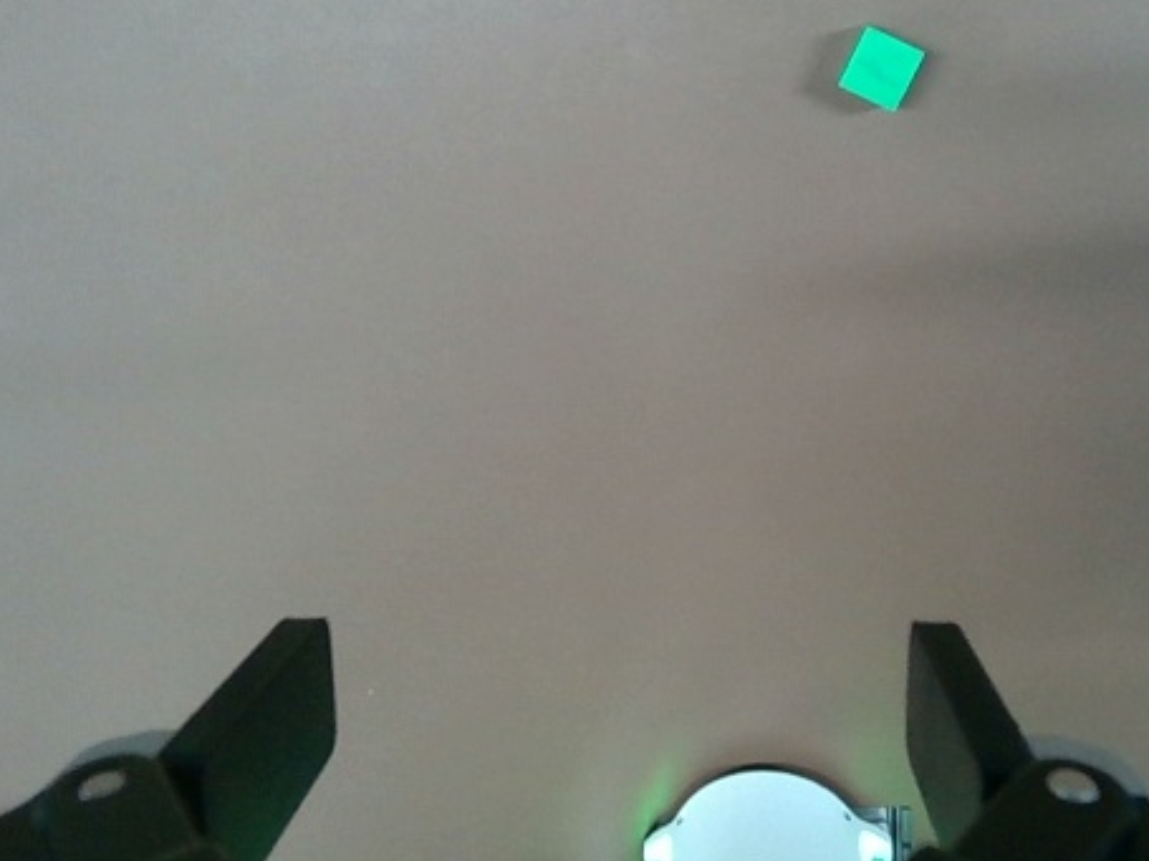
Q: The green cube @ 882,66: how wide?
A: I'd put it at 3.7 centimetres.
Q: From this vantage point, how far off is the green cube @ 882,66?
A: Estimated at 55.1 centimetres.
